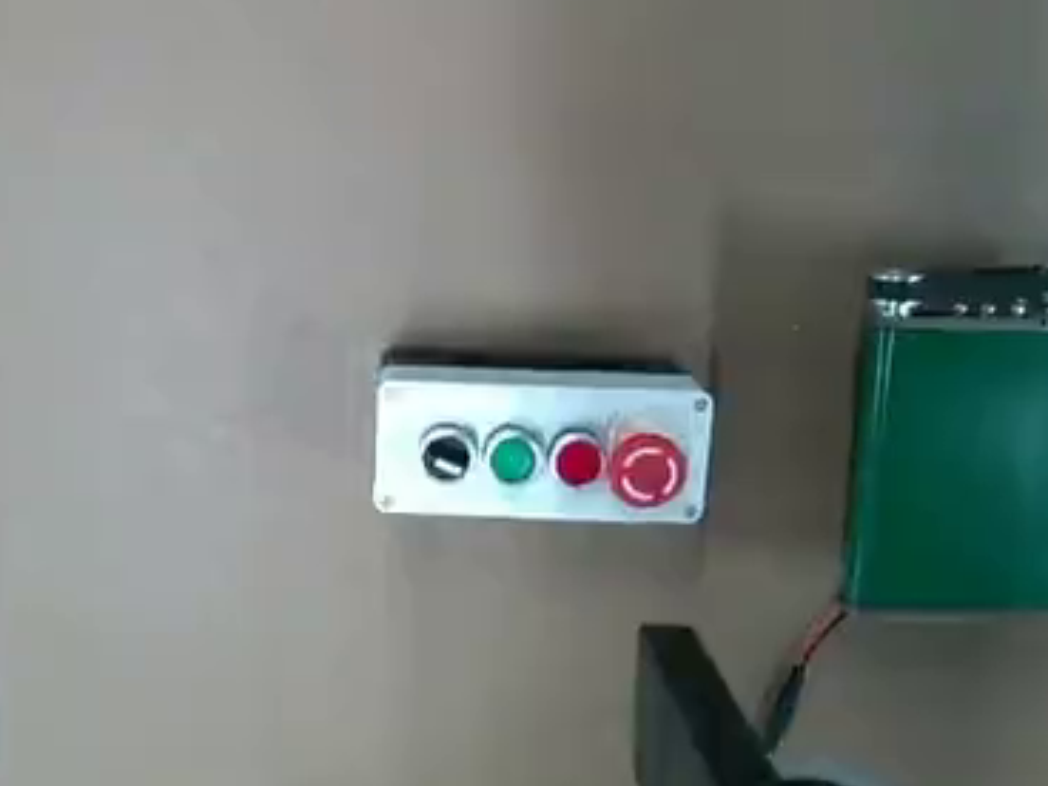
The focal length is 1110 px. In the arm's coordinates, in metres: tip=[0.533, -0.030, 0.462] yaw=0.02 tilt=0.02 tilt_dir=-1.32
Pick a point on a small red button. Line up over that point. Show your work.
Small red button: pixel (647, 468)
Going straight down, the gripper lands at: (374, 255)
Gap right in the picture ~ 0.137 m
Gap up in the picture ~ -0.097 m
Picture right, in the arm's axes = (cos(yaw), sin(yaw)) = (cos(0.02), sin(0.02)) = (1.000, 0.020)
Picture up, in the arm's axes = (-sin(yaw), cos(yaw)) = (-0.020, 1.000)
Move = gap right * picture right + gap up * picture up = 0.137 * (1.000, 0.020) + (-0.097) * (-0.020, 1.000) = (0.139, -0.094) m
Goal = tip + move = (0.533, -0.030) + (0.139, -0.094) = (0.672, -0.124) m
Distance to move = sqrt(0.139**2 + (-0.094)**2) = 0.168 m
Lined up to begin with (within 0.02 m)? 0.168 >= 0.02, so no
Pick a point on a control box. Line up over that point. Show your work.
Control box: pixel (596, 445)
Going straight down, the gripper lands at: (374, 255)
Gap right in the picture ~ 0.113 m
Gap up in the picture ~ -0.088 m
Picture right, in the arm's axes = (cos(yaw), sin(yaw)) = (cos(0.02), sin(0.02)) = (1.000, 0.020)
Picture up, in the arm's axes = (-sin(yaw), cos(yaw)) = (-0.020, 1.000)
Move = gap right * picture right + gap up * picture up = 0.113 * (1.000, 0.020) + (-0.088) * (-0.020, 1.000) = (0.115, -0.086) m
Goal = tip + move = (0.533, -0.030) + (0.115, -0.086) = (0.648, -0.116) m
Distance to move = sqrt(0.115**2 + (-0.086)**2) = 0.144 m
Lined up to begin with (within 0.02 m)? 0.144 >= 0.02, so no
